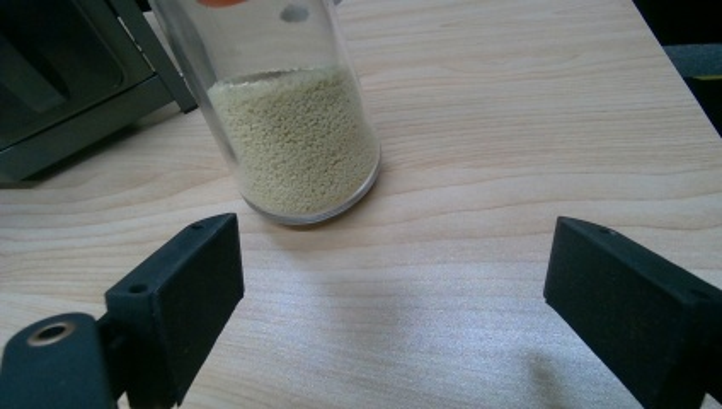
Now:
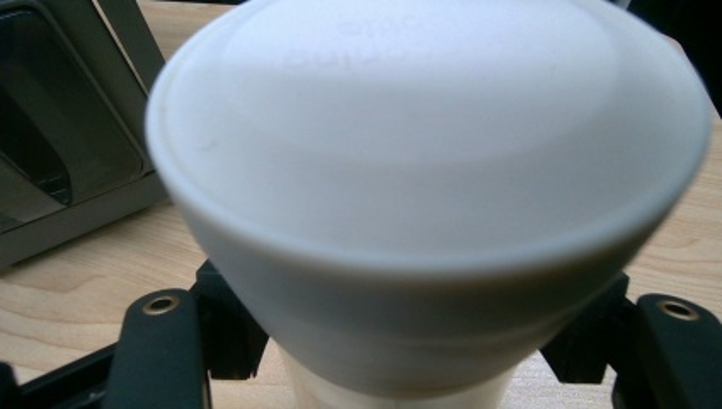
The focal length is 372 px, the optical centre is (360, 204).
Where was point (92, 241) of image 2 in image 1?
[95, 156]
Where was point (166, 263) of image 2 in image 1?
[150, 156]
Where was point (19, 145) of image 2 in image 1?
[22, 49]
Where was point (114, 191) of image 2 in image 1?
[104, 104]
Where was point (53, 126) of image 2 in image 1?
[45, 38]
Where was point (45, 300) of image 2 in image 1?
[61, 193]
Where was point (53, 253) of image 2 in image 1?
[67, 167]
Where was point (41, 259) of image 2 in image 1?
[58, 173]
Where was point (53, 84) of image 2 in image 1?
[39, 0]
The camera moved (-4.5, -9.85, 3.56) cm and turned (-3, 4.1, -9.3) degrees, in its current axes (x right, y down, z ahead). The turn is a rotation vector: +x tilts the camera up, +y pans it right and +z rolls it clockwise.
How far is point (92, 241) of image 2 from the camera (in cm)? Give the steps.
Same point in image 1: (95, 156)
Lens distortion: small
Corrected for the turn = (95, 156) rotated by (3, -4.1, 9.3) degrees = (63, 85)
Shift in y = 85 - 241 = -156 px
Pixels from centre = 85 - 204 = -119 px
Depth = (focal length × move down - pixels from centre × move ahead) / shift = (372 × (-9.85) - (-119) × 3.56) / (-156) = (-3664.2 - (-423.64)) / (-156) = -3240.56 / (-156) = 20.8 cm
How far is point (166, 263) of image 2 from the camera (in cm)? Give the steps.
Same point in image 1: (150, 156)
Lens distortion: small
Corrected for the turn = (150, 156) rotated by (3, -4.1, 9.3) degrees = (124, 96)
Shift in y = 96 - 263 = -167 px
Pixels from centre = 96 - 204 = -108 px
Depth = (focal length × move down - pixels from centre × move ahead) / shift = (372 × (-9.85) - (-108) × 3.56) / (-167) = (-3664.2 - (-384.48)) / (-167) = -3279.72 / (-167) = 19.6 cm
